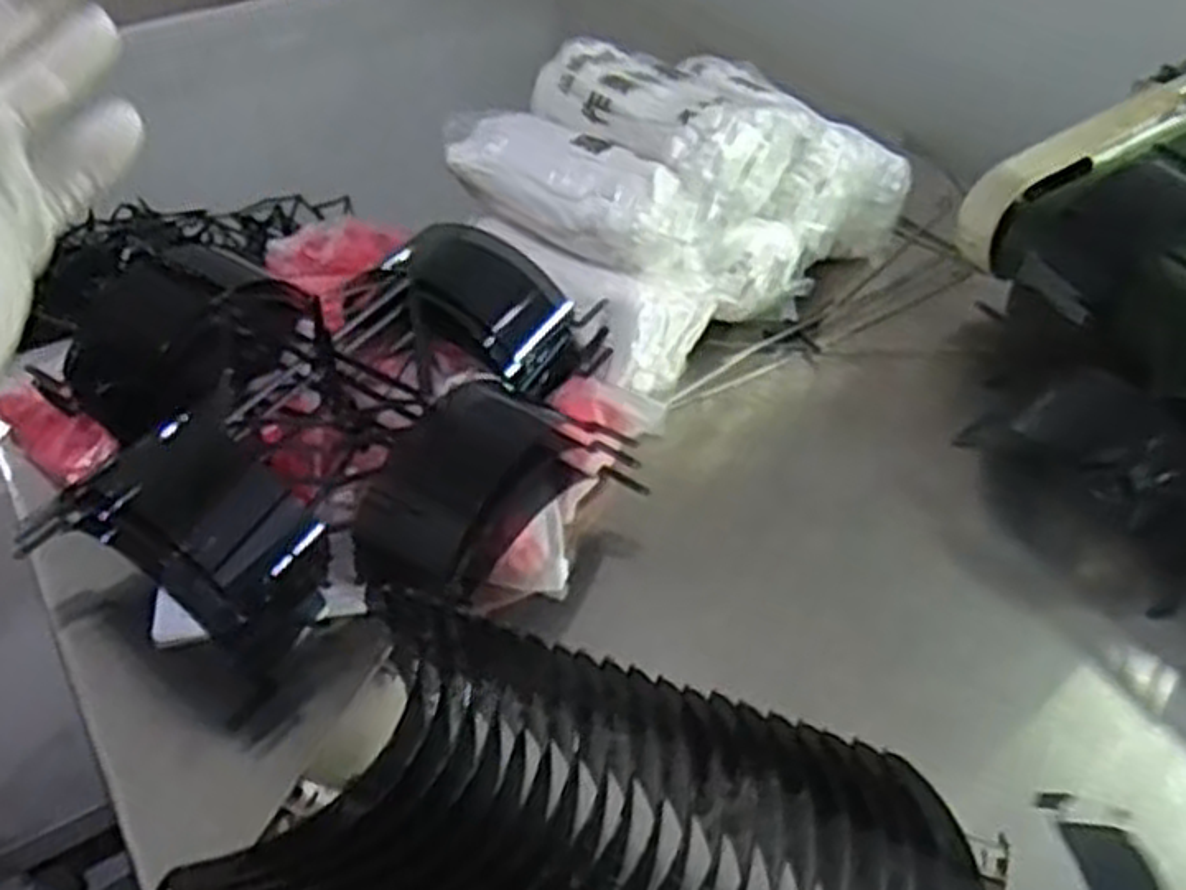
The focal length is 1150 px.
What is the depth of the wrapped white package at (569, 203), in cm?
83.4
